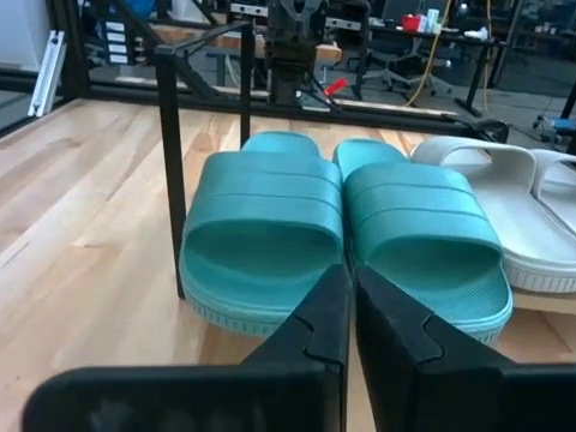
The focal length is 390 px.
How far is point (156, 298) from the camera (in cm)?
29.6
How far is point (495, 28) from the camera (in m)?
4.489
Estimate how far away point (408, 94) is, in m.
4.644
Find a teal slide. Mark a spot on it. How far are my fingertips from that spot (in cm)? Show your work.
Where the fingertips would meet: at (359, 279), depth ≈ 10.9 cm
Teal slide: at (264, 222), depth ≈ 22.9 cm
Ahead = object depth − fingertip depth = 22.9 − 10.9 = 12.0 cm
Right of the fingertips ≈ -4.4 cm
Down from the fingertips ≈ -1.3 cm
Straight-line distance = √(ahead² + right² + down²) = √(12.0² + (-4.4)² + (-1.3)²) = 12.8 cm
